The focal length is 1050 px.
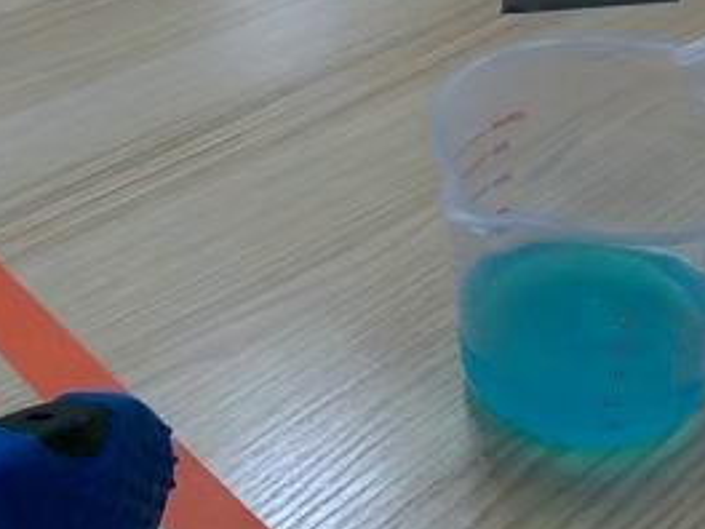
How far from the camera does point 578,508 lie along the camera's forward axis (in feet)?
0.897

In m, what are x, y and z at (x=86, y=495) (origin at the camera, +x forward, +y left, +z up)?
(0.099, 0.024, -0.022)

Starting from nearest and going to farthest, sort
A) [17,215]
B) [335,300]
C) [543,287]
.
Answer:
1. [543,287]
2. [335,300]
3. [17,215]

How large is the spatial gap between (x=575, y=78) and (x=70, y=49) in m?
0.258

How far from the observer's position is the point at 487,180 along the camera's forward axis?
0.302 meters

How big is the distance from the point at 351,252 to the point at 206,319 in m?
0.054

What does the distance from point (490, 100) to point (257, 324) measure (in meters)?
0.103

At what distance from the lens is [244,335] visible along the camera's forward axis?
33.5 cm

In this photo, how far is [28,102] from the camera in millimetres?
447

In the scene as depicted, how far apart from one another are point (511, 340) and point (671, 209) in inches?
3.28

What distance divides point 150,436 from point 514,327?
17.4 centimetres

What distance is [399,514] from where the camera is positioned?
27.6 centimetres

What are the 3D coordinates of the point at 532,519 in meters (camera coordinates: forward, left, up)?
(0.272, -0.048, -0.068)

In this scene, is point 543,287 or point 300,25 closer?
point 543,287

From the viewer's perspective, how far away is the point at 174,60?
469 mm

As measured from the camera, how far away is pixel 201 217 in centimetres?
38.3

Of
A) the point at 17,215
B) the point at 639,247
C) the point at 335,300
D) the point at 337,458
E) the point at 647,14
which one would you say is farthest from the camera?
the point at 647,14

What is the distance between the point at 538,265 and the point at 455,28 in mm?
251

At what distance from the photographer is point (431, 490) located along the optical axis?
0.282m

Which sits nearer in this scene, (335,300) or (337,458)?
(337,458)

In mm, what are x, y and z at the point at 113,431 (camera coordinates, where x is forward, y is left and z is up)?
(103, 23, -16)

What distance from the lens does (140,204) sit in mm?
391
